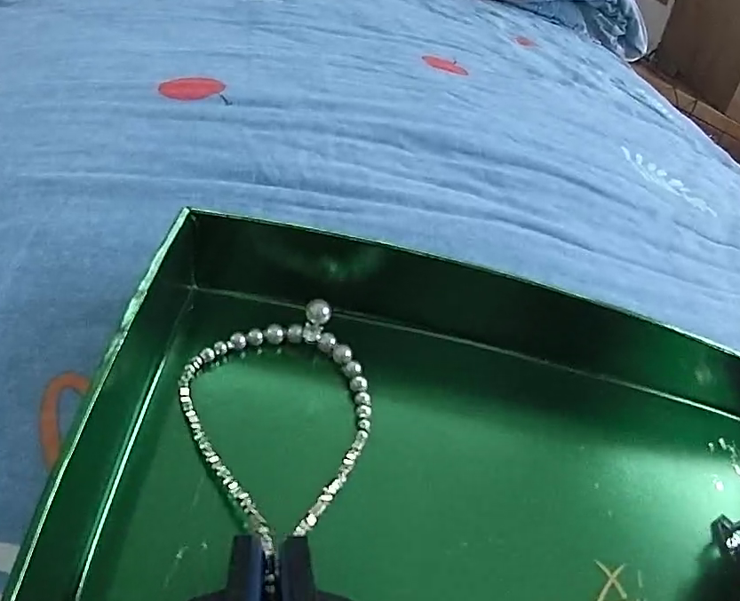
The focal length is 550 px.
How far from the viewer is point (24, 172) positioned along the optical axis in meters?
0.223

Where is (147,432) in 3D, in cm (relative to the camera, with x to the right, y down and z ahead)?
(-6.0, 3.5, 13.6)

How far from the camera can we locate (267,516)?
0.425 feet

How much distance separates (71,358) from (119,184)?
0.104 meters

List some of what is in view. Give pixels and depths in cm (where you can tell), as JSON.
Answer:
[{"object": "green tray", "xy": [98, 430], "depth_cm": 11.0}, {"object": "silver pearl necklace", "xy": [276, 336]}]

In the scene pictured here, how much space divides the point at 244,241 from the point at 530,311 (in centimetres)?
9.8

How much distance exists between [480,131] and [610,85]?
43.9cm

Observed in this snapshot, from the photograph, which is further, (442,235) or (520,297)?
(442,235)

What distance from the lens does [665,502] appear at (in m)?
0.165

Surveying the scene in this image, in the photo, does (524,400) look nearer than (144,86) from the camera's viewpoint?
Yes

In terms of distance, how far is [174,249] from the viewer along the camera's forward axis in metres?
0.154

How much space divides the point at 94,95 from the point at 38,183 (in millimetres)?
112

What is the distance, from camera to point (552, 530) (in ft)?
0.480

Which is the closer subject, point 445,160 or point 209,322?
point 209,322

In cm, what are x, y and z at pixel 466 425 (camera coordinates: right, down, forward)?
(3.1, 3.8, 16.6)

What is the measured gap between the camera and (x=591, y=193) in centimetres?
34.2

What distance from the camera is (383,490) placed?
144 millimetres

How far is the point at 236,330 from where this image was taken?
0.171 metres
